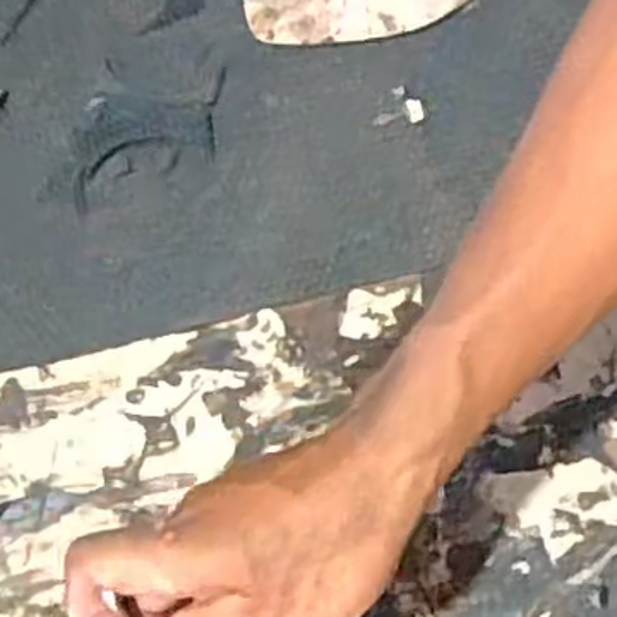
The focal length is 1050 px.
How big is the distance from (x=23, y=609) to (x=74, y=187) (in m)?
0.210

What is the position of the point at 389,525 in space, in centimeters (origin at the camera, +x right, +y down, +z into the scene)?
(2.9, 7.7, 37.3)

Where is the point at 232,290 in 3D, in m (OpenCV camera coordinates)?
(-0.038, -0.009, 0.539)

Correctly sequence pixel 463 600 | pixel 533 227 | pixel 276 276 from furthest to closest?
1. pixel 276 276
2. pixel 463 600
3. pixel 533 227

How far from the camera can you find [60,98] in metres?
0.568

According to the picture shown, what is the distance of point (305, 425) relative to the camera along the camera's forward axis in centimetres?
50.7

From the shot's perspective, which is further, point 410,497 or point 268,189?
point 268,189

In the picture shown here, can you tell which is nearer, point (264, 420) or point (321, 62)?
point (264, 420)

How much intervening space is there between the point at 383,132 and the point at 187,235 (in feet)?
0.381

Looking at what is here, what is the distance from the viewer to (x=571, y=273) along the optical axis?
0.351m

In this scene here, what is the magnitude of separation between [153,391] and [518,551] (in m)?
0.193

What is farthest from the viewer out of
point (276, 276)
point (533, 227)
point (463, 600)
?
point (276, 276)

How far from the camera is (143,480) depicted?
514mm

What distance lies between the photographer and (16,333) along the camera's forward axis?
0.540 meters

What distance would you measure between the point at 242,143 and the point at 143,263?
8.1 cm

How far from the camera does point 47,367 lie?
21.15 inches

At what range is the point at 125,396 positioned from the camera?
0.530 m

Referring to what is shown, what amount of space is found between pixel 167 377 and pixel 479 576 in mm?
180

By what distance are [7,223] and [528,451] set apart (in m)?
0.289

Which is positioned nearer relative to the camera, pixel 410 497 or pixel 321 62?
pixel 410 497

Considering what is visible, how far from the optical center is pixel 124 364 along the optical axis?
0.535 m

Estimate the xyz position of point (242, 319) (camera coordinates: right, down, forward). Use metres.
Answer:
(-0.033, 0.006, 0.534)

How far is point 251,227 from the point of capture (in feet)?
1.796
